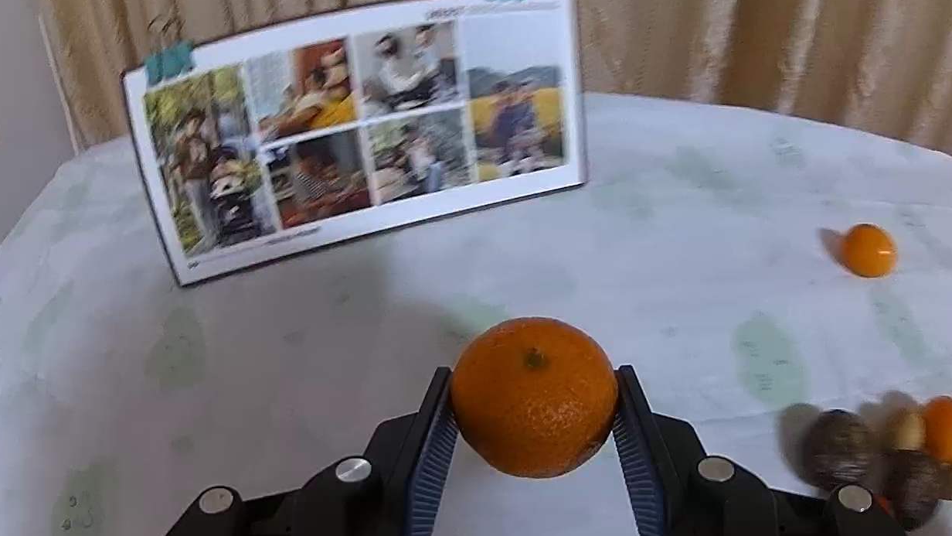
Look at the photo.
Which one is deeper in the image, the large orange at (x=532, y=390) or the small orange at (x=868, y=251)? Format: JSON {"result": "small orange"}
